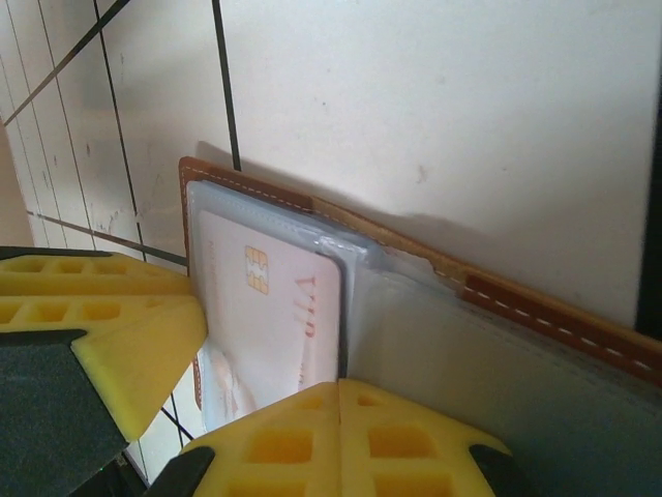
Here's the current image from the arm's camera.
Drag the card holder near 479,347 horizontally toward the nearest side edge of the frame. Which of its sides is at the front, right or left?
right
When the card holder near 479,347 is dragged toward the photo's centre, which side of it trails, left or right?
right
